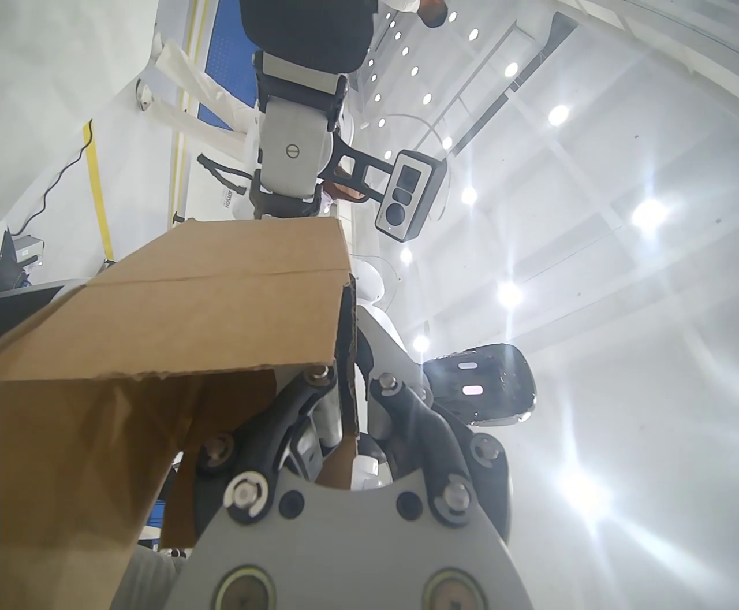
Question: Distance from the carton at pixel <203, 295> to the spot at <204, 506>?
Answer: 0.06 m

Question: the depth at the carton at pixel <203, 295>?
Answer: 0.09 m

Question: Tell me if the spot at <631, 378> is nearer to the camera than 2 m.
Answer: no

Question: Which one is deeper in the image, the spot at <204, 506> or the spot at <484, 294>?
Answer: the spot at <484, 294>

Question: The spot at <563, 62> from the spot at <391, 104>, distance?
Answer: 3.36 m

